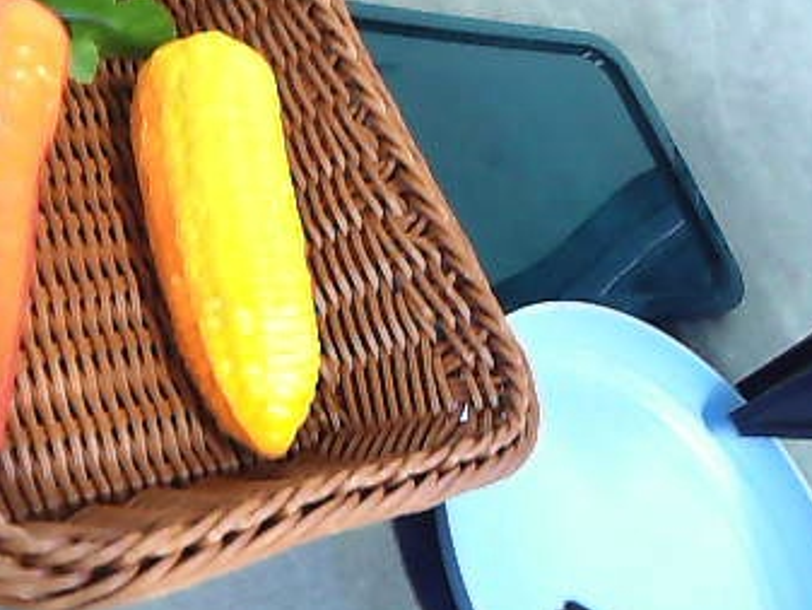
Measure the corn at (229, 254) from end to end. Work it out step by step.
Actual span ≈ 13.3 cm
Endpoints: (190, 37), (266, 455)
Span in pixels = √((266 − 190)² + (455 − 37)²) = 425 px
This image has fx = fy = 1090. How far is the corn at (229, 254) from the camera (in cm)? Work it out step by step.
Distance = focal length × actual span / span in pixels = 1090 × 13.3 / 425 = 34.1 cm
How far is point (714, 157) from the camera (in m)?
0.600
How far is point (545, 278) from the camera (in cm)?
46.9
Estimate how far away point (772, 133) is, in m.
0.650
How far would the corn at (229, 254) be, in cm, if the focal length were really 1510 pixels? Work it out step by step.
Distance = focal length × actual span / span in pixels = 1510 × 13.3 / 425 = 47.3 cm
